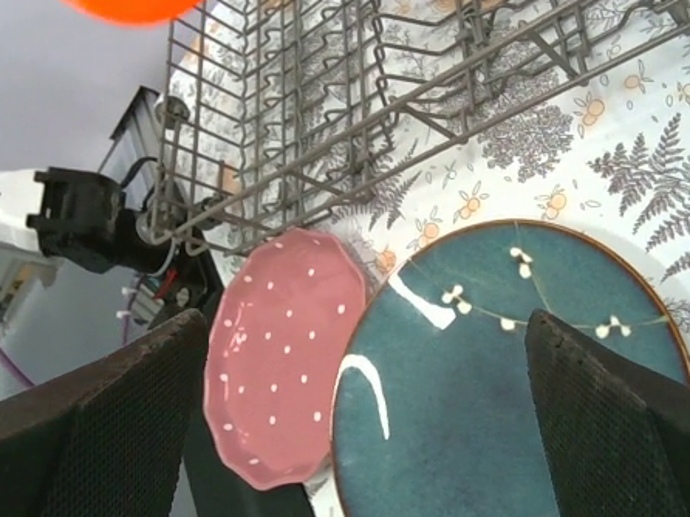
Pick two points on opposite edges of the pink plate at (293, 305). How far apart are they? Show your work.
Real span ≈ 19.3 cm
Edge pixels: (247, 481), (310, 231)
Span in pixels = sqrt((310 - 247)^2 + (481 - 231)^2) = 258 px
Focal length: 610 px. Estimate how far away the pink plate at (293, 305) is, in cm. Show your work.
Depth = focal length * real span / span in pixels = 610 * 19.3 / 258 = 45.6 cm
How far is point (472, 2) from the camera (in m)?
0.444
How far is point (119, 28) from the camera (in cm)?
79.1
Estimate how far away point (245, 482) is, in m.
0.487
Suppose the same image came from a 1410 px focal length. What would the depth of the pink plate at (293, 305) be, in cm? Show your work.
Depth = focal length * real span / span in pixels = 1410 * 19.3 / 258 = 105.5 cm
